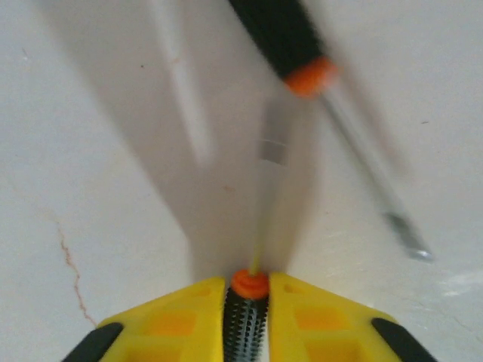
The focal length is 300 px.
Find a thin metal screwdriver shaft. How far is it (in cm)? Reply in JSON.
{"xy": [393, 213], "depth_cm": 7.6}
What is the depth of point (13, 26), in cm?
8.8
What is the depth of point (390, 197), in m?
0.076
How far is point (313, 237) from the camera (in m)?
0.084
